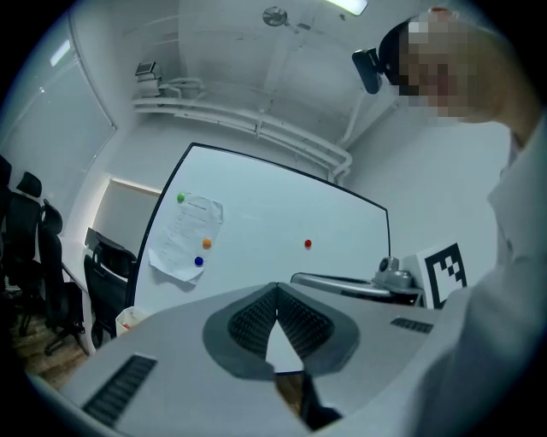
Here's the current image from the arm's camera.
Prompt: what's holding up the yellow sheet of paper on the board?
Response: Magnets, but the paper is white.

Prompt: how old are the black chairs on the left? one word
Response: Unknown

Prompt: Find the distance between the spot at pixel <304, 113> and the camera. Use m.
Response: 1.71 meters

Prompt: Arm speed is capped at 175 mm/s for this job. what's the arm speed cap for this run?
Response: 175 mm/s

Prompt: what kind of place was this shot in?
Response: An office-like room.

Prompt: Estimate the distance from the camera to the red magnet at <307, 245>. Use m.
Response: 0.49 meters

